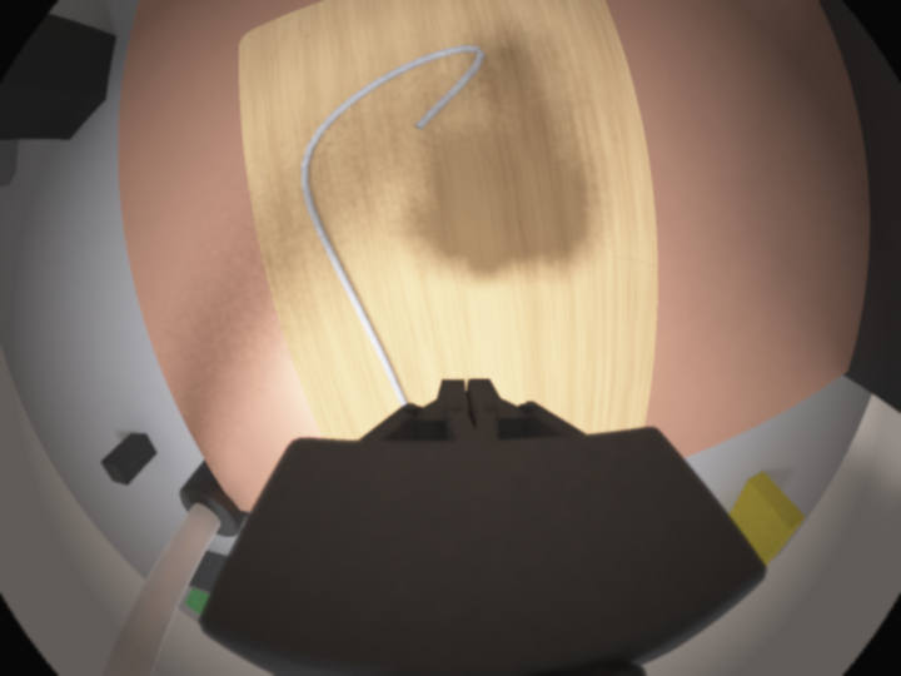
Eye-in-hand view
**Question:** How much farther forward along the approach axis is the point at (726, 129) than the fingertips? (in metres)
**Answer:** 0.087 metres.

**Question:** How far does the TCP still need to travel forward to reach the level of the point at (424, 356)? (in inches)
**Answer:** 3.4 inches.

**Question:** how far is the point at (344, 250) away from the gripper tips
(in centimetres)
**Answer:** 12.5 centimetres.

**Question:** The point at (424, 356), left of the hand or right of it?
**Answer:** Left.

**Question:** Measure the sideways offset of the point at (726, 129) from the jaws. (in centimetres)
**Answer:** 23.0 centimetres to the right.

